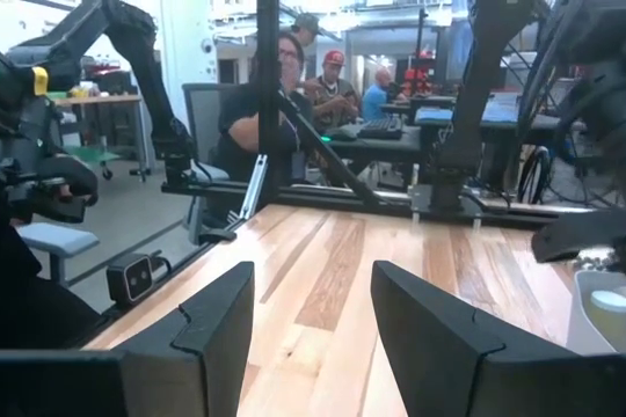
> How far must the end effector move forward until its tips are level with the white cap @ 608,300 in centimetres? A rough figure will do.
18 centimetres
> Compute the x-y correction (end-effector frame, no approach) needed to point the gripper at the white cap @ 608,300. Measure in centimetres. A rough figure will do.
27 centimetres to the right, 13 centimetres down
